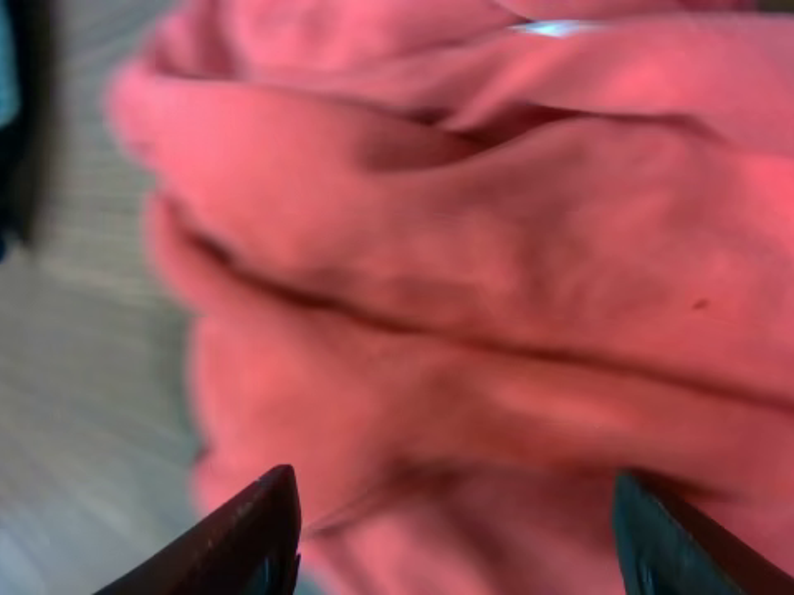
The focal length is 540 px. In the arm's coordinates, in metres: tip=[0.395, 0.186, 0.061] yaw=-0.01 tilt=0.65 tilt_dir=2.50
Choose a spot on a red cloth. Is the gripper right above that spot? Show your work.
Red cloth: at (551, 261)
Where the gripper would land: (518, 458)
Error right in the image ~ 0.007 m
Error up in the image ~ 0.041 m
Image right, in the arm's axes = (cos(yaw), sin(yaw)) = (cos(-0.01), sin(-0.01)) = (1.000, -0.010)
Image up, in the arm's axes = (-sin(yaw), cos(yaw)) = (0.010, 1.000)
Move = error right * image right + error up * image up = 0.007 * (1.000, -0.010) + 0.041 * (0.010, 1.000) = (0.007, 0.041) m
Target = tip + move = (0.395, 0.186) + (0.007, 0.041) = (0.402, 0.227) m
Length of the move = sqrt(0.007**2 + 0.041**2) = 0.042 m
Lined up (within 0.02 m)? 0.042 >= 0.02, so no
